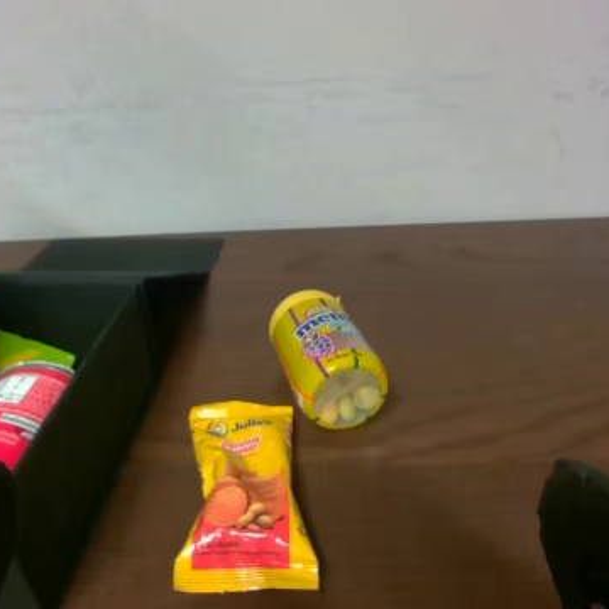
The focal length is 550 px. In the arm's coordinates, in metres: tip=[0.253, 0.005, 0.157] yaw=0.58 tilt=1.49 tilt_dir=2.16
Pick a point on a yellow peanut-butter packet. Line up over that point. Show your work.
Yellow peanut-butter packet: pixel (247, 552)
Where the gripper would land: below the picture
Offset right in the picture ≈ -0.023 m
Offset up in the picture ≈ 0.096 m
Picture right, in the arm's axes = (cos(yaw), sin(yaw)) = (cos(0.58), sin(0.58)) = (0.836, 0.548)
Picture up, in the arm's axes = (-sin(yaw), cos(yaw)) = (-0.548, 0.836)
Move = offset right × picture right + offset up × picture up = -0.023 × (0.836, 0.548) + 0.096 × (-0.548, 0.836) = (-0.072, 0.068) m
New position = tip + move = (0.253, 0.005) + (-0.072, 0.068) = (0.181, 0.073) m
Length of the move = √((-0.072)² + 0.068²) = 0.099 m
Lined up to begin with (within 0.02 m)? 0.099 ≥ 0.02, so no
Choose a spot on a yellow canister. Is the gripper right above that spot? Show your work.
Yellow canister: pixel (334, 366)
Where the gripper would land: below the picture
Offset right in the picture ≈ 0.025 m
Offset up in the picture ≈ 0.190 m
Picture right, in the arm's axes = (cos(yaw), sin(yaw)) = (cos(0.58), sin(0.58)) = (0.836, 0.548)
Picture up, in the arm's axes = (-sin(yaw), cos(yaw)) = (-0.548, 0.836)
Move = offset right × picture right + offset up × picture up = 0.025 × (0.836, 0.548) + 0.190 × (-0.548, 0.836) = (-0.083, 0.173) m
New position = tip + move = (0.253, 0.005) + (-0.083, 0.173) = (0.170, 0.178) m
Length of the move = √((-0.083)² + 0.173²) = 0.192 m
Lined up (within 0.02 m)? 0.192 ≥ 0.02, so no
